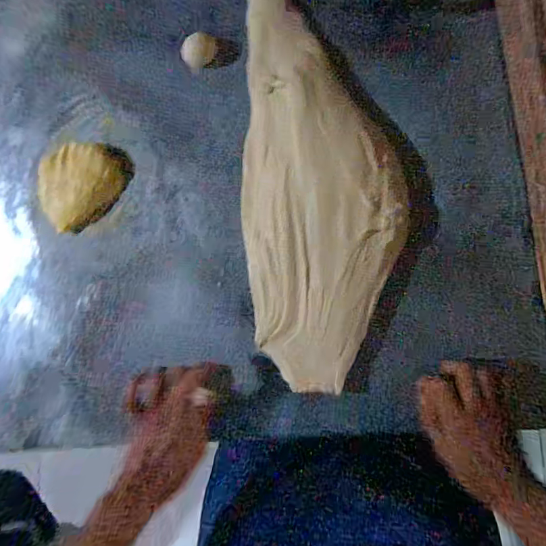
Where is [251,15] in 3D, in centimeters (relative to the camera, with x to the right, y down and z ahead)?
(-2.8, -33.6, 49.1)

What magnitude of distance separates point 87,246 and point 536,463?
0.548m

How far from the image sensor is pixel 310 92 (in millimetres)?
454

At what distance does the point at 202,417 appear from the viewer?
1.613 feet

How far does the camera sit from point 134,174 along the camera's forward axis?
520mm

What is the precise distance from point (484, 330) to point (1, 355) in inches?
22.51

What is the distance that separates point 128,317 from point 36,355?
4.71 inches

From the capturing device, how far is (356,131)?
0.448m

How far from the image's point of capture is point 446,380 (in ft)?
1.529

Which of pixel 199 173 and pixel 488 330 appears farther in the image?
pixel 199 173

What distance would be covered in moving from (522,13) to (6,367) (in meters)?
0.746

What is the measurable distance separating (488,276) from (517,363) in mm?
97

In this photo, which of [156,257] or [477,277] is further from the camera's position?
[156,257]

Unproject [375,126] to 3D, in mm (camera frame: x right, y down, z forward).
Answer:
(123, -175, 455)

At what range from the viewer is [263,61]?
0.487 m

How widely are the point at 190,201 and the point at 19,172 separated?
0.231m

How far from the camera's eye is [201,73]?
0.519 metres

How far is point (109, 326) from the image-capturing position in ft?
1.719

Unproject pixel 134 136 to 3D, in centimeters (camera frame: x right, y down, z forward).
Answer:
(-17.6, -17.8, 52.1)

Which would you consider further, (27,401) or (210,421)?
(27,401)

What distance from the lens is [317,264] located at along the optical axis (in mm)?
460
